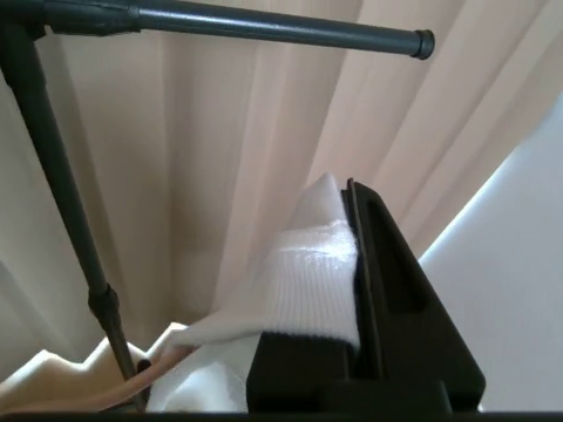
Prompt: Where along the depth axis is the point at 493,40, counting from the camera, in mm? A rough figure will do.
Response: 646

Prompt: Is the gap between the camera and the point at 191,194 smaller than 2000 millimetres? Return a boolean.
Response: True

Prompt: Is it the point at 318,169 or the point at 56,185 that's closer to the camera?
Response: point at 56,185

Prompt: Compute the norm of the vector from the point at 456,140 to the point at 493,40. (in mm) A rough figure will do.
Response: 228

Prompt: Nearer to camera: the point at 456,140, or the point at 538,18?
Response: point at 538,18

